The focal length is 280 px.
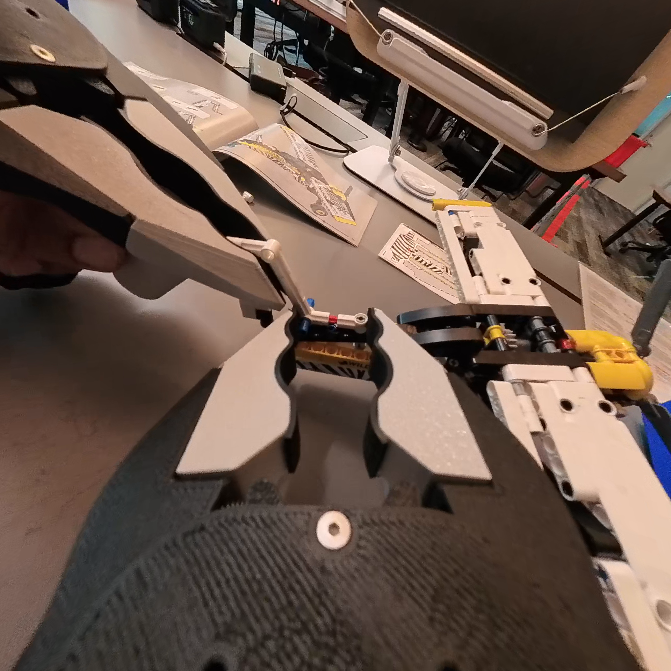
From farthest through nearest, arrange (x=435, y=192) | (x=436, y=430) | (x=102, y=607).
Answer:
(x=435, y=192) → (x=436, y=430) → (x=102, y=607)

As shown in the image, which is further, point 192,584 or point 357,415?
point 357,415

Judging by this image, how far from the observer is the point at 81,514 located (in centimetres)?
11.8

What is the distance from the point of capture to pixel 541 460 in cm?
10.6

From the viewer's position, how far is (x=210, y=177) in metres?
0.125

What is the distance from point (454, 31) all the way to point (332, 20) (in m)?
1.572

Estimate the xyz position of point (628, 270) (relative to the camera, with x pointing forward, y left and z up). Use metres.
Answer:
(3.169, -3.295, 0.734)

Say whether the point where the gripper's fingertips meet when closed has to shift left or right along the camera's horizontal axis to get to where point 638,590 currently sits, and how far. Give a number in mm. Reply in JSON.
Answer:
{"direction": "right", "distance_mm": 88}

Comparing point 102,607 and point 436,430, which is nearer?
point 102,607

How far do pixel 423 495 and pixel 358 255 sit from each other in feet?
0.858

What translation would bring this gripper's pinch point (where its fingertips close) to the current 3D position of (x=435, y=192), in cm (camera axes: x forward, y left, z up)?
(30.3, -16.2, 21.7)

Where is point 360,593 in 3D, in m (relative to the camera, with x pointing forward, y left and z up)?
(0.043, -0.004, -0.039)

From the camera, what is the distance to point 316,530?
0.164 feet

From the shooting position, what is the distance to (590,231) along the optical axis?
358.8 cm

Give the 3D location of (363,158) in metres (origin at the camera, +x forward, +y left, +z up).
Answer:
(0.456, -0.046, 0.286)

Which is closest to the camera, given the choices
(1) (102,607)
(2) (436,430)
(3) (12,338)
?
(1) (102,607)

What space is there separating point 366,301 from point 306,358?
122mm

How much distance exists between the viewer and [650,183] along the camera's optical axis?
15.224 ft

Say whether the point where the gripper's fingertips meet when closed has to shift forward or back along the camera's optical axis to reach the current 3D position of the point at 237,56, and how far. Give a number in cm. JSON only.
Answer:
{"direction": "forward", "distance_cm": 39.6}

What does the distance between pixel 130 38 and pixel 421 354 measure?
2.130 ft

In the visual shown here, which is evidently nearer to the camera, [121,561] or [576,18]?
[121,561]

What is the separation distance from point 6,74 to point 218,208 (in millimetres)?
66

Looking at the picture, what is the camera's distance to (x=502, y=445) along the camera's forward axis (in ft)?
0.226

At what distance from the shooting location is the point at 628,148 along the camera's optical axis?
1.155 m

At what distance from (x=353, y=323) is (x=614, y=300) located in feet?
1.863

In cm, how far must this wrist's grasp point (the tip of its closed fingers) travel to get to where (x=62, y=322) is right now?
15.5

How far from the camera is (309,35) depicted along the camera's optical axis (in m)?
1.489
